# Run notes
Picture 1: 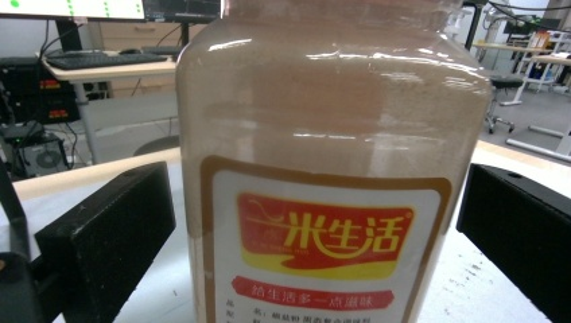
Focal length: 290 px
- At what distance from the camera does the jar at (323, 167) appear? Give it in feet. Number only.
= 0.2
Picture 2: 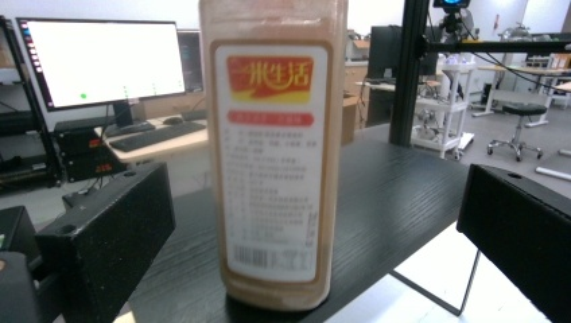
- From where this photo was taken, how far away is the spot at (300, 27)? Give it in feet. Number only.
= 0.4
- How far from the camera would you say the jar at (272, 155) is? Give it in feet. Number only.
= 0.5
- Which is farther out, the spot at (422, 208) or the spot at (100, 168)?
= spot at (100, 168)
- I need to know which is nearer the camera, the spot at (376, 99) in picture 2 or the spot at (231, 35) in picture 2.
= spot at (231, 35) in picture 2
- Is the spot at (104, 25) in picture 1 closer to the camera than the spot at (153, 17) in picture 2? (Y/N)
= Y.
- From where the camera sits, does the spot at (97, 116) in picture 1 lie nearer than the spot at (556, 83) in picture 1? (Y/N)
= Y.
